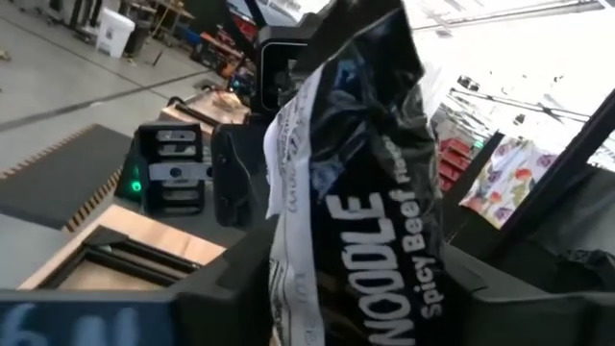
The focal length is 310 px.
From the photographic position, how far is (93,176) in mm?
2165

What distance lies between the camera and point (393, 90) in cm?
6.7

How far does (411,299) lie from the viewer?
0.068 m

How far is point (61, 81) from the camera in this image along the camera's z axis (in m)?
3.178

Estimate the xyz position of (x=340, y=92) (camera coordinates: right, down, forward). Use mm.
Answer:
(7, -18, 68)

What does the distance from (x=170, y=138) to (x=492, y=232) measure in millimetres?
3264

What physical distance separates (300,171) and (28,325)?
4.9 cm

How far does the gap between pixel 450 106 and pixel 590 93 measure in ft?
5.937

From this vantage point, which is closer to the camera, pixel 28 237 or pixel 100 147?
pixel 28 237

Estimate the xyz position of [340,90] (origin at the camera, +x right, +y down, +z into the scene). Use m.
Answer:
(0.007, -0.018, 0.068)

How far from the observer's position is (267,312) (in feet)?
0.246

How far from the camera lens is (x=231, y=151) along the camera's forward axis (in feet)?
0.554

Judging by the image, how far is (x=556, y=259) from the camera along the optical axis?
2282 mm

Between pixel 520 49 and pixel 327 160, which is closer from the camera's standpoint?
pixel 327 160

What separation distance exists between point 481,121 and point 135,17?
5611mm

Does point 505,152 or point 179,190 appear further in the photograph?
point 505,152

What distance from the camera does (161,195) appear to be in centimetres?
19.1
